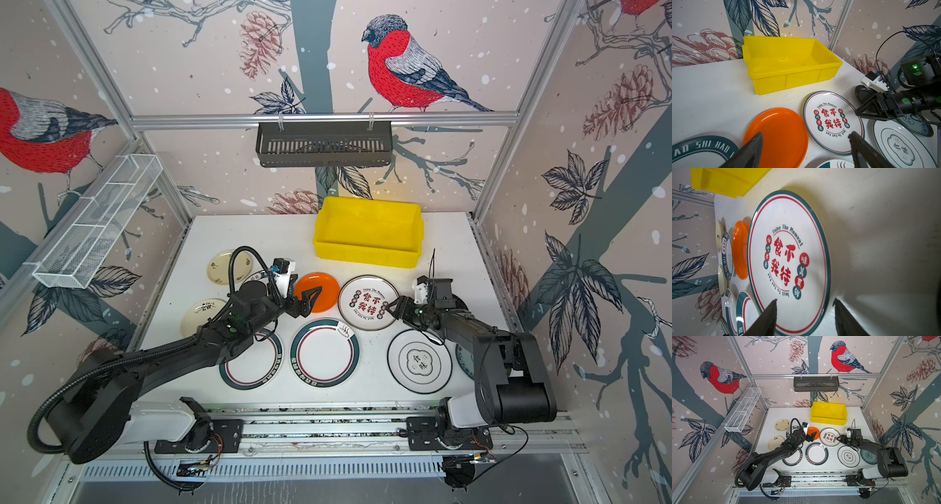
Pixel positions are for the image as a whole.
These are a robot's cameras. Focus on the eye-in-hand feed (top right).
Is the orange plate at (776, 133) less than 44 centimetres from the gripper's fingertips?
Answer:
Yes
